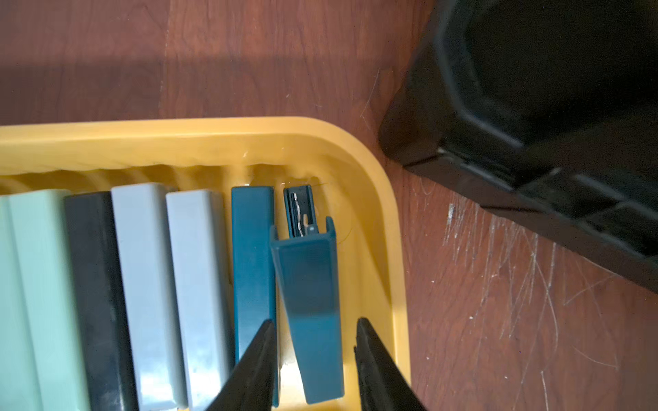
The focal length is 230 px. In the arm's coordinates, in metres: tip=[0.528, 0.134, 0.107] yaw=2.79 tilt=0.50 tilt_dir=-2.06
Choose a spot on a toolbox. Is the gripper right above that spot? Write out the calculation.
Toolbox: pixel (309, 302)
Where the gripper would land: (317, 308)
Offset right in the image ~ -0.004 m
Offset up in the image ~ 0.003 m
Image right, in the arm's axes = (cos(yaw), sin(yaw)) = (cos(2.79), sin(2.79)) = (-0.939, 0.344)
Image up, in the arm's axes = (-sin(yaw), cos(yaw)) = (-0.344, -0.939)
Move = offset right * image right + offset up * image up = -0.004 * (-0.939, 0.344) + 0.003 * (-0.344, -0.939) = (0.003, -0.004) m
Target = tip + move = (0.528, 0.134) + (0.003, -0.004) = (0.531, 0.130) m
Distance to move = sqrt(0.003**2 + (-0.004)**2) = 0.005 m
Lined up (within 0.02 m)? 0.005 < 0.02, so yes
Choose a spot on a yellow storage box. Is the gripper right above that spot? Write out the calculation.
Yellow storage box: pixel (213, 135)
Where the gripper would land: (317, 308)
Offset right in the image ~ -0.051 m
Offset up in the image ~ 0.081 m
Image right, in the arm's axes = (cos(yaw), sin(yaw)) = (cos(2.79), sin(2.79)) = (-0.939, 0.344)
Image up, in the arm's axes = (-sin(yaw), cos(yaw)) = (-0.344, -0.939)
Move = offset right * image right + offset up * image up = -0.051 * (-0.939, 0.344) + 0.081 * (-0.344, -0.939) = (0.020, -0.094) m
Target = tip + move = (0.528, 0.134) + (0.020, -0.094) = (0.548, 0.040) m
Distance to move = sqrt(0.020**2 + (-0.094)**2) = 0.096 m
Lined up (within 0.02 m)? 0.096 >= 0.02, so no
